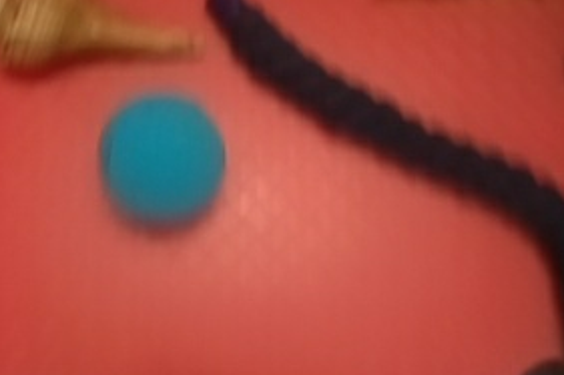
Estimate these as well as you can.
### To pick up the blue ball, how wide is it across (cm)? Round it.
4 centimeters

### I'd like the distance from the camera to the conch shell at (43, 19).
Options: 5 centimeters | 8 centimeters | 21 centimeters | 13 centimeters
21 centimeters

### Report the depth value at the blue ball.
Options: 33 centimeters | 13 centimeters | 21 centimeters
21 centimeters

